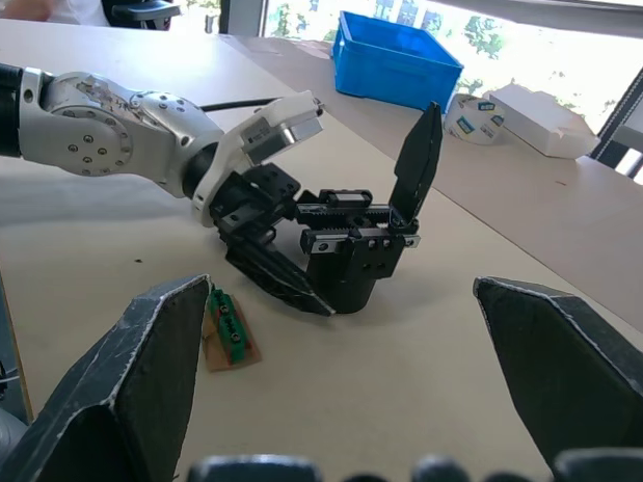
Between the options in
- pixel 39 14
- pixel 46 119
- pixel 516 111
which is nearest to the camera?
pixel 46 119

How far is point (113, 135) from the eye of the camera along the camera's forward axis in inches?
10.06

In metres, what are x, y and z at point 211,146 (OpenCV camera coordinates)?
(-0.073, -0.062, 0.270)

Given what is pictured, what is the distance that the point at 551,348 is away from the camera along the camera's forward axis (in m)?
0.073

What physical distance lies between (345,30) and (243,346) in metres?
0.583

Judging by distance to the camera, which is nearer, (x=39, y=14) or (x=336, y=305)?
(x=336, y=305)

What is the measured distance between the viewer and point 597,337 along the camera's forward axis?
0.218 ft

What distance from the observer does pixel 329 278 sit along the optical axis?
251 mm

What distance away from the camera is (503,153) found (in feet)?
2.022

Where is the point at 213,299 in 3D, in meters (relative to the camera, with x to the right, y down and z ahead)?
(-0.066, 0.036, 0.251)

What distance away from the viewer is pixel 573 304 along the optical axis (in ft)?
0.244

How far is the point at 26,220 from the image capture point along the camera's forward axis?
28.5 cm

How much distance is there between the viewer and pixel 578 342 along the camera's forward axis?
67mm

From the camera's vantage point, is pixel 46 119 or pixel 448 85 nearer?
pixel 46 119

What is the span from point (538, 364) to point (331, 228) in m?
0.185

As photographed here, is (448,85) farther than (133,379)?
Yes

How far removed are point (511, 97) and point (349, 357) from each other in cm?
59.7

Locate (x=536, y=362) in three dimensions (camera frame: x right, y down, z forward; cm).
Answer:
(4.1, 2.3, 7.7)

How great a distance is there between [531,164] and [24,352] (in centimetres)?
63.5

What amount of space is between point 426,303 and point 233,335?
134 mm

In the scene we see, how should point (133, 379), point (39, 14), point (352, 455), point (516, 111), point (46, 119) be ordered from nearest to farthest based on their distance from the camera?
point (133, 379) → point (352, 455) → point (46, 119) → point (516, 111) → point (39, 14)

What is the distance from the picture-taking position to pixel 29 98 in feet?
0.787
